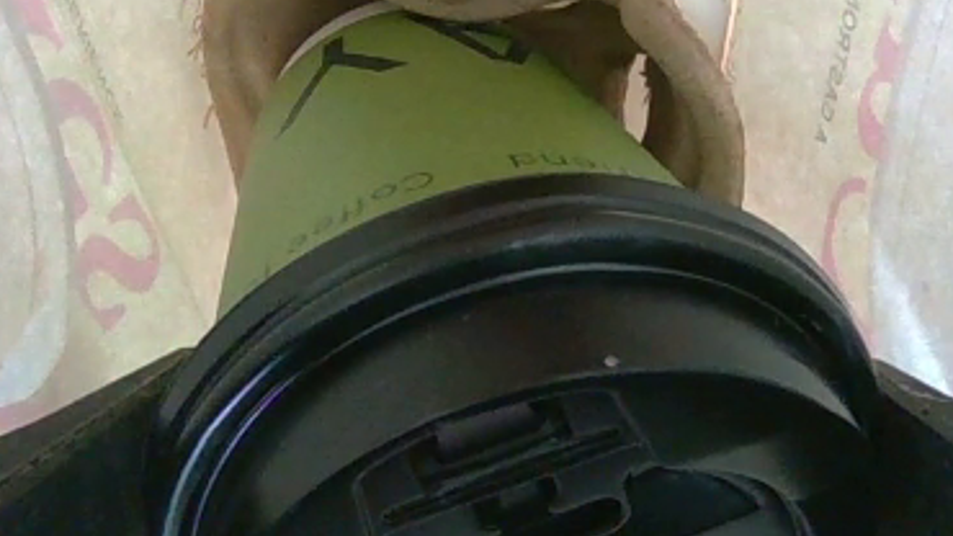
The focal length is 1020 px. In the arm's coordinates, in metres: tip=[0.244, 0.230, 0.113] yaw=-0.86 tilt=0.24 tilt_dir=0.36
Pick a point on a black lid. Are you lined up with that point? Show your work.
Black lid: at (511, 483)
Spot straight below the gripper: (523, 376)
Error right in the image: about -0.004 m
Error up in the image: about 0.029 m (measured in the arm's xy plane; from this camera angle, the point appears below the landing spot)
Image right, in the arm's axes = (cos(yaw), sin(yaw)) = (cos(-0.86), sin(-0.86)) = (0.652, -0.758)
Image up, in the arm's axes = (-sin(yaw), cos(yaw)) = (0.758, 0.652)
Move = error right * image right + error up * image up = -0.004 * (0.652, -0.758) + 0.029 * (0.758, 0.652) = (0.019, 0.022) m
Goal = tip + move = (0.244, 0.230) + (0.019, 0.022) = (0.263, 0.252) m
Distance to move = sqrt(0.019^2 + 0.022^2) = 0.029 m
Lined up (within 0.02 m)? 0.029 >= 0.02, so no
